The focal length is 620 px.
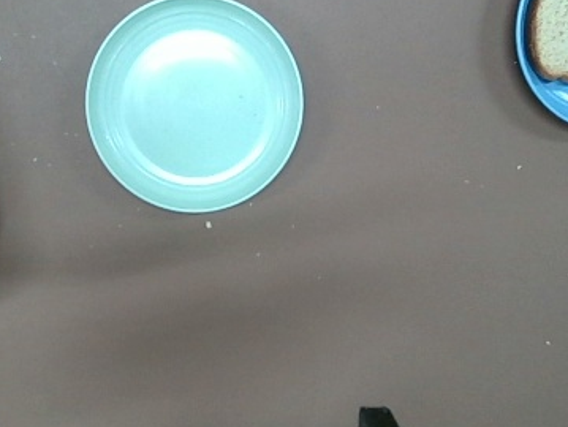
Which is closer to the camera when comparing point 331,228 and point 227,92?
point 227,92

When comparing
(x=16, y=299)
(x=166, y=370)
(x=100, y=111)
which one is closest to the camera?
(x=100, y=111)

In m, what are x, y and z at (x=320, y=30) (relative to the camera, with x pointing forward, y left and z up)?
(0.578, -0.034, 0.173)

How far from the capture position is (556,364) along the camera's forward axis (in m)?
0.688

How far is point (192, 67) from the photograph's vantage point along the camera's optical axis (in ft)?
1.837

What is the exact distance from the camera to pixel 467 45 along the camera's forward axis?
0.602 metres

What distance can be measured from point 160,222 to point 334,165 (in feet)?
0.588

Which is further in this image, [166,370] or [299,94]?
[166,370]

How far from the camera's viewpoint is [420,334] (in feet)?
2.159

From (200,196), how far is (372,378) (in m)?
0.267

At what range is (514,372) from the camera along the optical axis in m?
0.683

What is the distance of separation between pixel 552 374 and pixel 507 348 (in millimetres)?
61

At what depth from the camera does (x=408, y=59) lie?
596 mm

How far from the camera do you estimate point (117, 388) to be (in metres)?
0.623

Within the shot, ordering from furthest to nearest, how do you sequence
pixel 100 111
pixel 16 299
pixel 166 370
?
pixel 166 370, pixel 16 299, pixel 100 111

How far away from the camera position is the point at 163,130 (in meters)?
0.569

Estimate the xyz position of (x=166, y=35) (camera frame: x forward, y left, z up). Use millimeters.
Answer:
(549, 107, 163)

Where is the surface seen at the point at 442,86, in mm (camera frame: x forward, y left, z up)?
(607, -152, 124)

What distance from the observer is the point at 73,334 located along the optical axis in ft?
1.983

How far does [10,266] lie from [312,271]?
0.300 m

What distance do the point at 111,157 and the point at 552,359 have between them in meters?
0.506

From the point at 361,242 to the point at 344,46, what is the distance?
0.193 m

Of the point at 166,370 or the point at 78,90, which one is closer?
the point at 78,90
